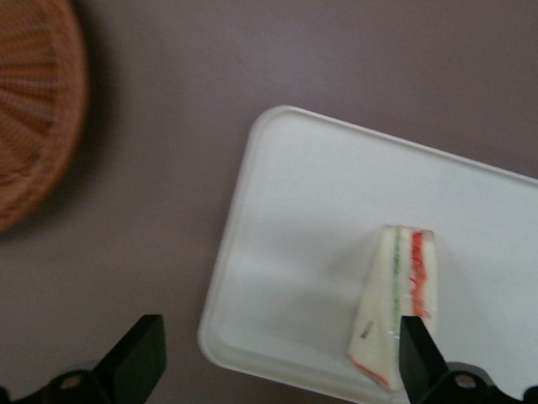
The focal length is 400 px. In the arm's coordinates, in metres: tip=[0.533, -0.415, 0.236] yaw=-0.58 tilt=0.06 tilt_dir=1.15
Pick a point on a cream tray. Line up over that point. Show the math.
Cream tray: pixel (312, 207)
Spot straight below the gripper: (303, 222)
Error right in the image: about 0.010 m
Error up in the image: about 0.015 m
Image right, in the arm's axes = (cos(yaw), sin(yaw)) = (cos(-0.58), sin(-0.58)) = (0.836, -0.548)
Image up, in the arm's axes = (-sin(yaw), cos(yaw)) = (0.548, 0.836)
Move = error right * image right + error up * image up = 0.010 * (0.836, -0.548) + 0.015 * (0.548, 0.836) = (0.017, 0.007) m
New position = tip + move = (0.533, -0.415) + (0.017, 0.007) = (0.550, -0.408) m
Length of the move = sqrt(0.017^2 + 0.007^2) = 0.018 m
Lined up to begin with (within 0.02 m)? 0.018 < 0.02, so yes
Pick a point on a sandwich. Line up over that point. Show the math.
Sandwich: pixel (401, 292)
Spot straight below the gripper: (303, 222)
Error right in the image: about 0.086 m
Error up in the image: about -0.053 m
Image right, in the arm's axes = (cos(yaw), sin(yaw)) = (cos(-0.58), sin(-0.58)) = (0.836, -0.548)
Image up, in the arm's axes = (-sin(yaw), cos(yaw)) = (0.548, 0.836)
Move = error right * image right + error up * image up = 0.086 * (0.836, -0.548) + (-0.053) * (0.548, 0.836) = (0.043, -0.091) m
New position = tip + move = (0.533, -0.415) + (0.043, -0.091) = (0.576, -0.506) m
Length of the move = sqrt(0.043^2 + (-0.091)^2) = 0.101 m
Lined up to begin with (within 0.02 m)? 0.101 >= 0.02, so no
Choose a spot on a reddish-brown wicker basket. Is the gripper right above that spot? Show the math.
Reddish-brown wicker basket: pixel (23, 95)
Spot straight below the gripper: (303, 222)
Error right in the image: about -0.253 m
Error up in the image: about 0.121 m
Image right, in the arm's axes = (cos(yaw), sin(yaw)) = (cos(-0.58), sin(-0.58)) = (0.836, -0.548)
Image up, in the arm's axes = (-sin(yaw), cos(yaw)) = (0.548, 0.836)
Move = error right * image right + error up * image up = -0.253 * (0.836, -0.548) + 0.121 * (0.548, 0.836) = (-0.145, 0.240) m
New position = tip + move = (0.533, -0.415) + (-0.145, 0.240) = (0.388, -0.175) m
Length of the move = sqrt((-0.145)^2 + 0.240^2) = 0.280 m
Lined up (within 0.02 m)? 0.280 >= 0.02, so no
